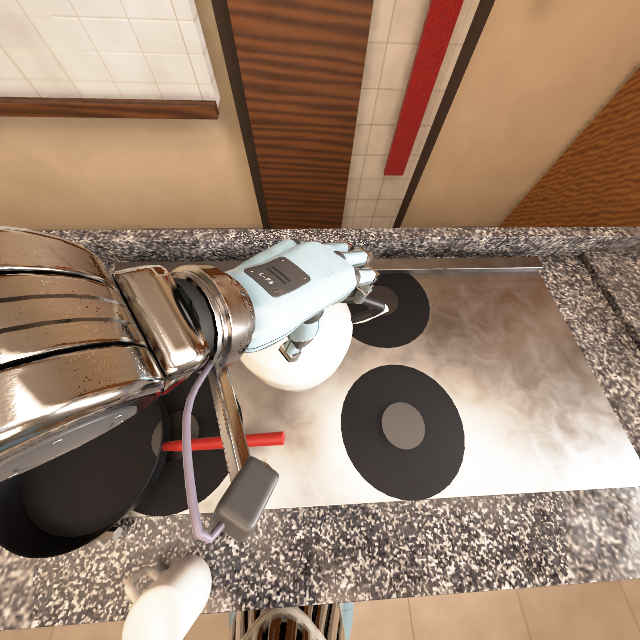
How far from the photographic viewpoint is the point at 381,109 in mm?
1232

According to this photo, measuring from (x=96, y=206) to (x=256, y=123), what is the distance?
1.438m

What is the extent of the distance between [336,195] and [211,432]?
5.180 ft

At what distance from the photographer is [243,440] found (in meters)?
0.119

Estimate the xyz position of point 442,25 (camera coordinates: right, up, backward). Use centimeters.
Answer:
(48.5, 116.7, -96.0)

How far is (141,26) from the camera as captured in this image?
92.9 centimetres

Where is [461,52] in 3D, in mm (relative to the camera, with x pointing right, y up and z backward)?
(627, 1185, -1073)

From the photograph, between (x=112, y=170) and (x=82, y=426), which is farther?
(x=112, y=170)

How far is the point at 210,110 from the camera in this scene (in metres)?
1.124

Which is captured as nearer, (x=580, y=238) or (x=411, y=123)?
(x=580, y=238)

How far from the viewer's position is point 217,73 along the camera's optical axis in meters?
1.166

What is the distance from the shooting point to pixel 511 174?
1.695 m

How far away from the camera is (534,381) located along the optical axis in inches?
22.04

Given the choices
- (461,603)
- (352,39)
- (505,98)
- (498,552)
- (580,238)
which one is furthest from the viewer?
(505,98)

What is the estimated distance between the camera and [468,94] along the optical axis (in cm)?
128.1

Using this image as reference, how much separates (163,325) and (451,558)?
24.57 inches

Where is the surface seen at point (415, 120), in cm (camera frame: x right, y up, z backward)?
(49.2, 102.7, -124.7)

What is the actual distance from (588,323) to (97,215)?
2.824 metres

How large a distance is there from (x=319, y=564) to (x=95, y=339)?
22.01 inches

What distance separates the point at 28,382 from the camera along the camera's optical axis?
0.208 feet

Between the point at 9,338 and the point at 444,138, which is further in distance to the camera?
the point at 444,138

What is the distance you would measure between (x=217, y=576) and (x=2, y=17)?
6.275 feet

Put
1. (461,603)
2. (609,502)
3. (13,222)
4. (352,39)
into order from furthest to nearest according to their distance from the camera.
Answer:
(13,222) > (461,603) > (352,39) > (609,502)
